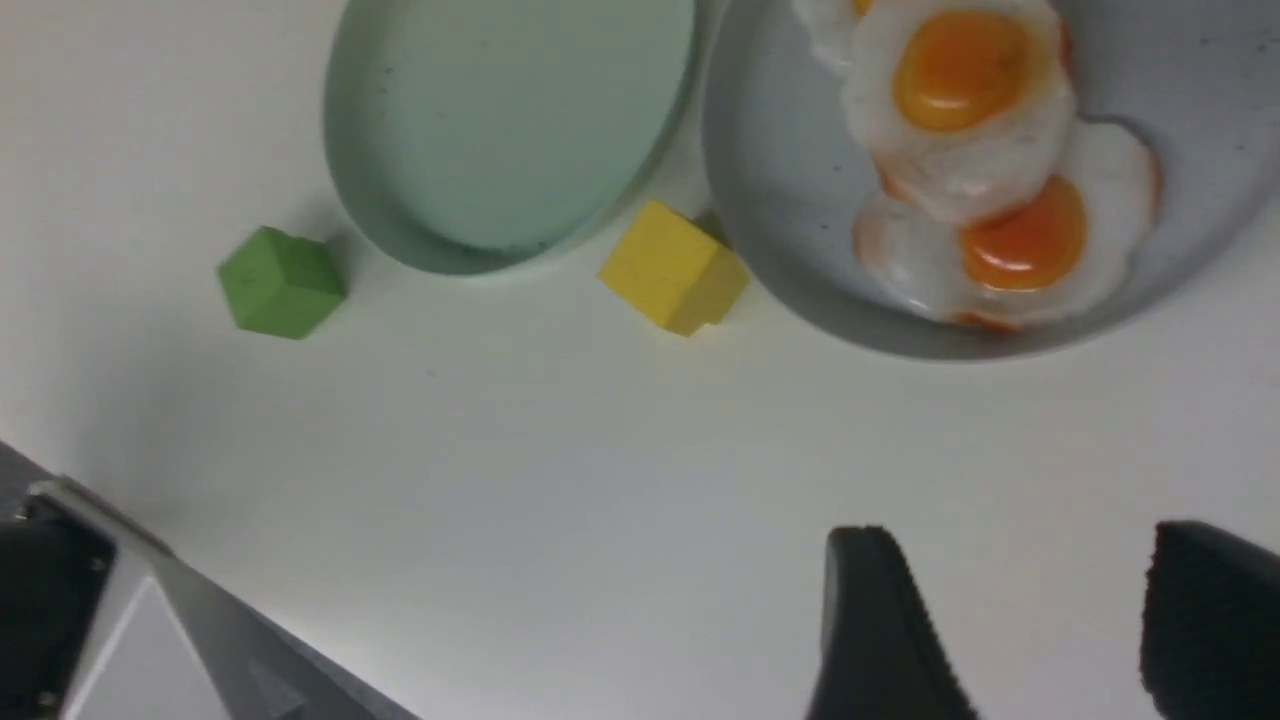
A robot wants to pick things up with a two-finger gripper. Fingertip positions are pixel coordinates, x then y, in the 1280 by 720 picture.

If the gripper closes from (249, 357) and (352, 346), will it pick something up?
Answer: No

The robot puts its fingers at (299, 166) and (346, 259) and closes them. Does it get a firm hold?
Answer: No

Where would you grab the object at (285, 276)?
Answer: [[273, 221], [339, 352]]

